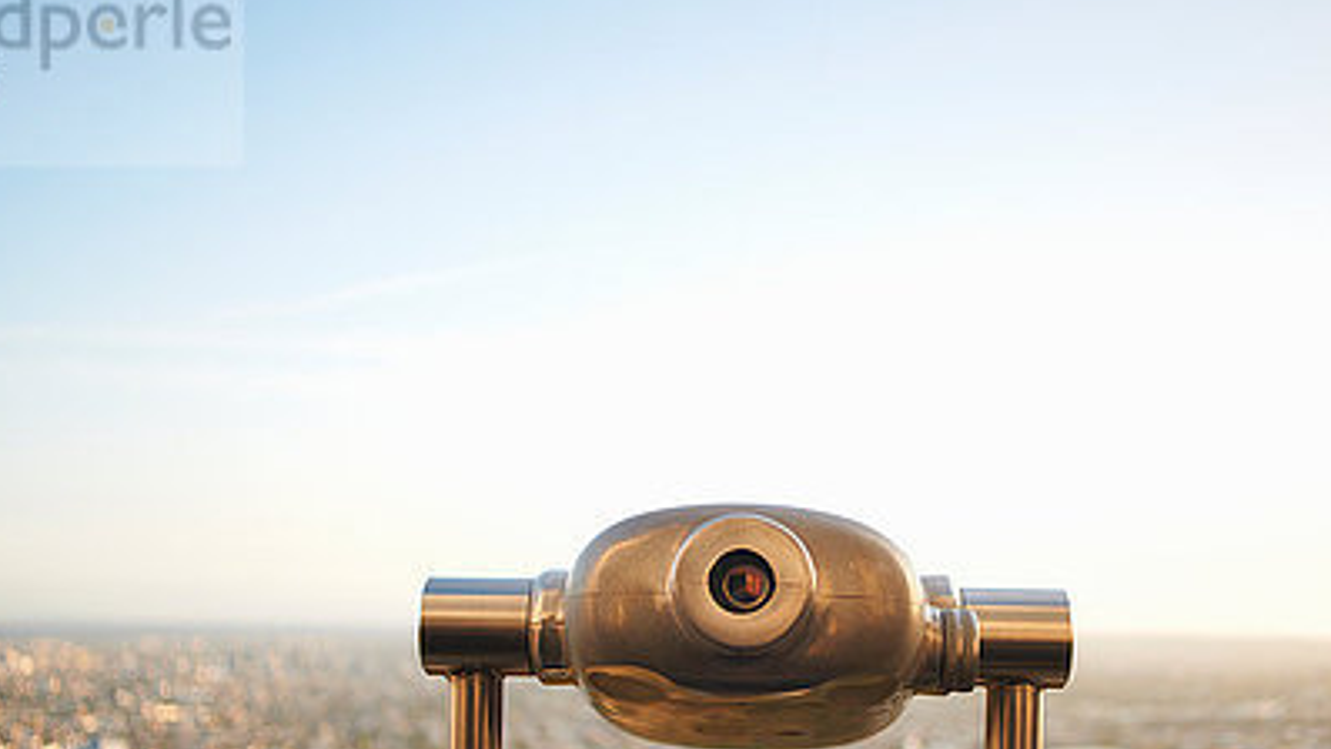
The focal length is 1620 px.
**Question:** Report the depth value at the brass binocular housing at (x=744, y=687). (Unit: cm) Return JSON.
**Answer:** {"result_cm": 115.4}

